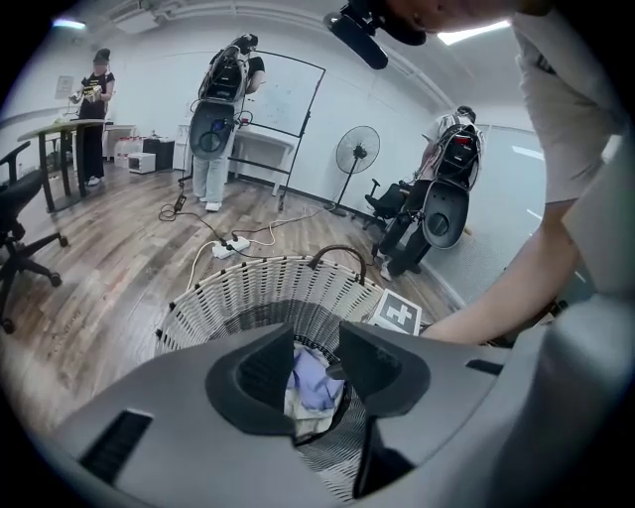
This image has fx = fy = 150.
- Is the gap between the camera and the point at (302, 190) smaller than 600cm?
1: No
2: Yes
- 2: Yes
- Tell me the distance from the viewpoint to the point at (348, 115).
1: 194cm
2: 377cm
- 1: 194cm
- The point at (397, 132) vs the point at (281, 136): is the first one nearer the camera?
1: Yes
2: No
- 2: No
- which one closer to camera, the point at (257, 288) or the point at (329, 212)?
1: the point at (329, 212)
2: the point at (257, 288)
- 2: the point at (257, 288)
